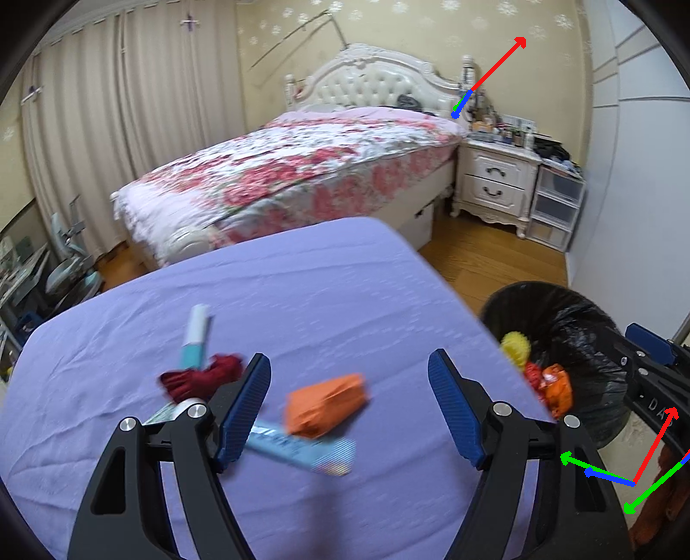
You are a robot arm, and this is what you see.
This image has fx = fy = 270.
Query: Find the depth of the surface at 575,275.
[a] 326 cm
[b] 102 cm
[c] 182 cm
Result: b
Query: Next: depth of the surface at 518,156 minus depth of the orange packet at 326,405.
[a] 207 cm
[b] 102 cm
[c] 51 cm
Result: b
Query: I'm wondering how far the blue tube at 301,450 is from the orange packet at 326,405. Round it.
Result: 3 cm
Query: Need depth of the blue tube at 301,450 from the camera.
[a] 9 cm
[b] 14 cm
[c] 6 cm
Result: b
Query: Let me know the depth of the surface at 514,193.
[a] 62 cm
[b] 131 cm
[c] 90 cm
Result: b
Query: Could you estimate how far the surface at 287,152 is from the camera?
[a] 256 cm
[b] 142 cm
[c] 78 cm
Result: c
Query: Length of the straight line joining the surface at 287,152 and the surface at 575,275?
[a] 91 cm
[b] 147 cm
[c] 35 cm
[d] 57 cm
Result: b
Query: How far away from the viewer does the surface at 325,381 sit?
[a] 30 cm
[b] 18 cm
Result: b
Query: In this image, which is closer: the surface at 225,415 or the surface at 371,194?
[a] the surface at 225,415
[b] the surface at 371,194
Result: a
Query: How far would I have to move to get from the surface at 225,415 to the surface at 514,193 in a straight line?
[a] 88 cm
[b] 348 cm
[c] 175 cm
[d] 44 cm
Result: c
